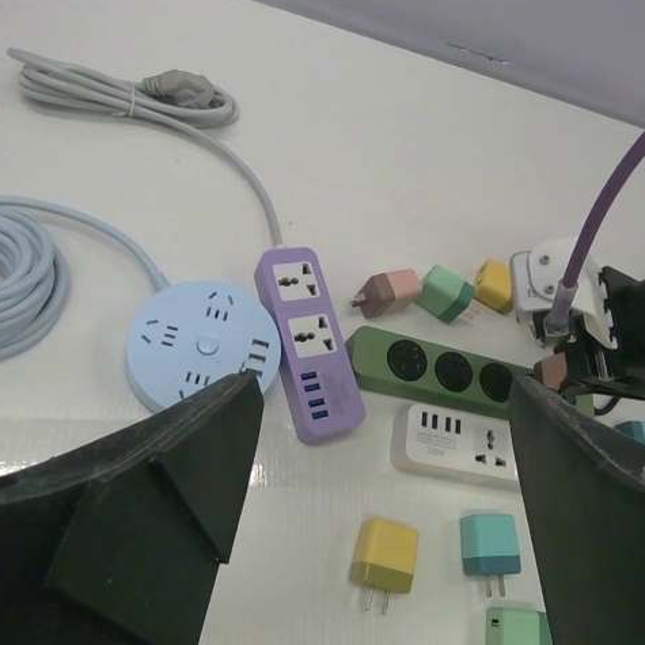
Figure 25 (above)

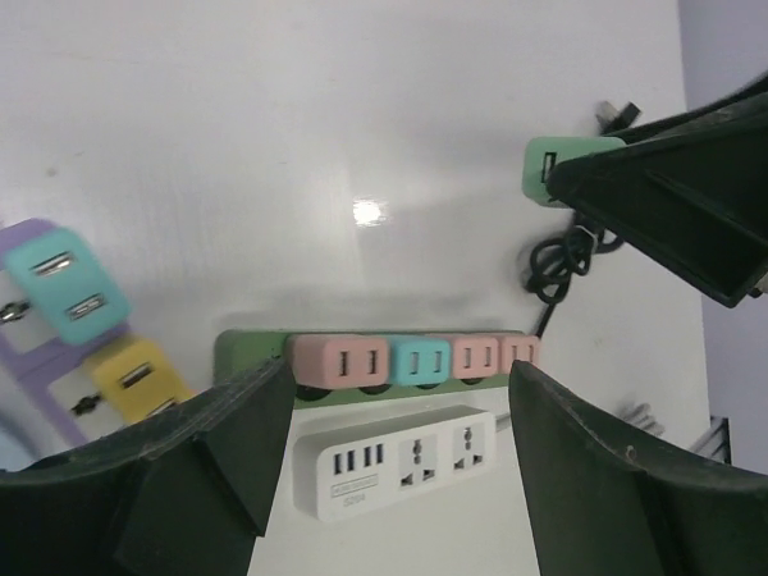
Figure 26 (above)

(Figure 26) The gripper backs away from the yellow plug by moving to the right.
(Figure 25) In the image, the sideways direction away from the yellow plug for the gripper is left.
